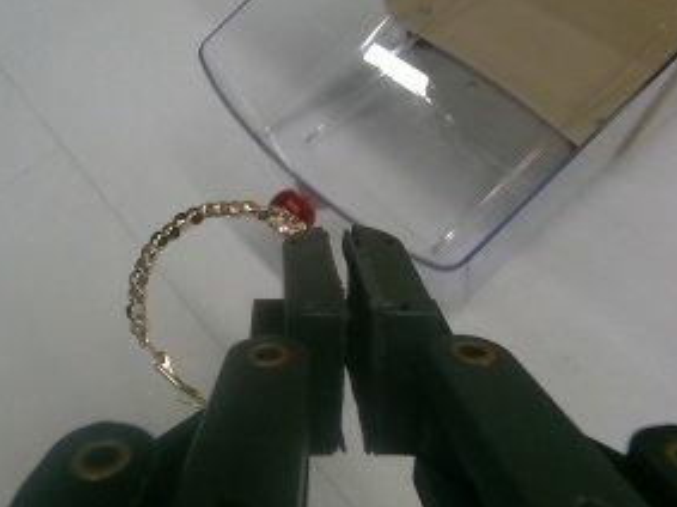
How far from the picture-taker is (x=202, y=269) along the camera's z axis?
0.206 metres

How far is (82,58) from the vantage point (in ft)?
0.859

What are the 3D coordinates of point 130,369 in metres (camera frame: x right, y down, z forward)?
(-0.078, 0.044, 0.189)

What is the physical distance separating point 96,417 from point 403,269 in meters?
0.146

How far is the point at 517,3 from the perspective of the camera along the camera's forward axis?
9.44 inches

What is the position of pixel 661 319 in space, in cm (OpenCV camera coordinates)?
(11.3, 2.3, 19.3)

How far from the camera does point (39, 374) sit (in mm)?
189

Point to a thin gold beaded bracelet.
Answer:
(156, 252)

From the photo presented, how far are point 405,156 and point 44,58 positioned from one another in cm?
20.1

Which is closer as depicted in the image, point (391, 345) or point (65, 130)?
point (391, 345)

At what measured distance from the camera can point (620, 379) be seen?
0.605ft

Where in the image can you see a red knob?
(293, 204)

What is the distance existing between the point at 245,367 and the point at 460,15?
0.220m

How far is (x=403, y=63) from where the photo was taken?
0.819ft

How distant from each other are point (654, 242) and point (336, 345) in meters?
0.175

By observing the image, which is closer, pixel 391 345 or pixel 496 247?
pixel 391 345

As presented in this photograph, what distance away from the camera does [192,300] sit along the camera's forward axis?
0.201 m

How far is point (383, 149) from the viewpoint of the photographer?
0.228 metres
